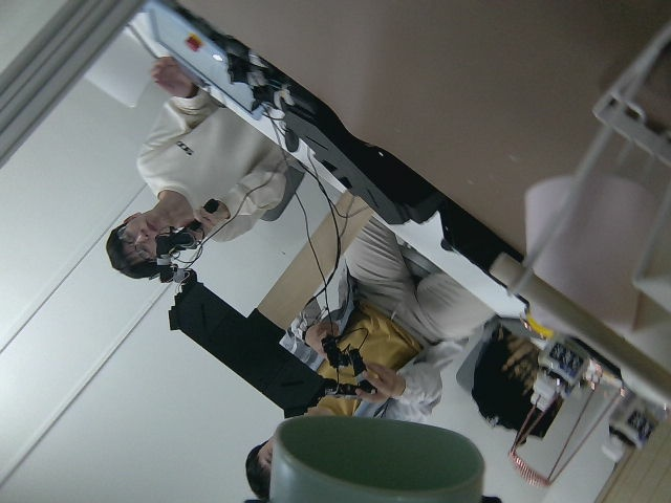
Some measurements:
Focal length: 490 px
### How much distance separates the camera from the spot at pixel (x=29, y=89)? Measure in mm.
Approx. 589 mm.

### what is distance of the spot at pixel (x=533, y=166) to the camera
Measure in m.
Approx. 0.40 m.

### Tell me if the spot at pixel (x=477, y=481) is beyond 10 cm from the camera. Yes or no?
Yes.

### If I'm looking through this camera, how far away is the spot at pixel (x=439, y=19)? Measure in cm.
Approx. 32 cm.

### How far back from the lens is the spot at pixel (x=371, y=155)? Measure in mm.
Approx. 654 mm.

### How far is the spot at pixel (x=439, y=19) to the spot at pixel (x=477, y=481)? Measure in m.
Approx. 0.29 m.

